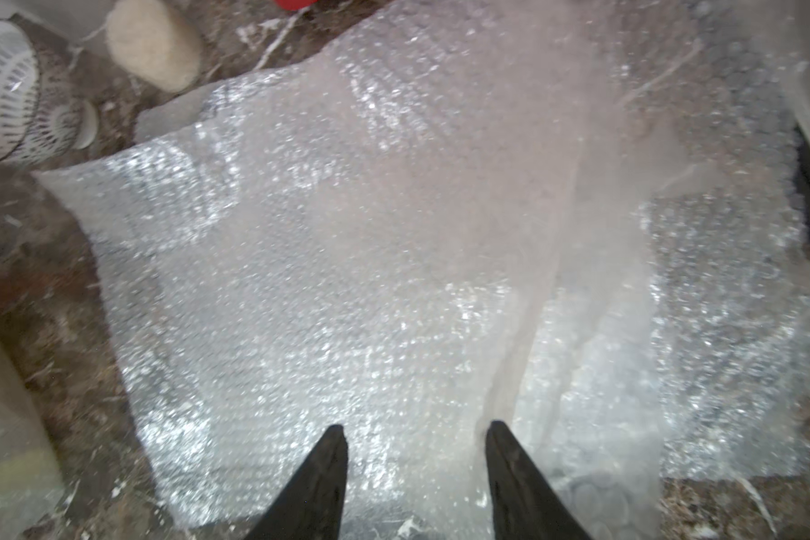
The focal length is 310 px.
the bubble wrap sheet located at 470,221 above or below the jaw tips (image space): above
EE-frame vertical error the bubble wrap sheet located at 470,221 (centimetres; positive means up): 1.6
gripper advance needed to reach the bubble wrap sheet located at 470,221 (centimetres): 14.8
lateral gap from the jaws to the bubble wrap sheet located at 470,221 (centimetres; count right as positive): 3.8
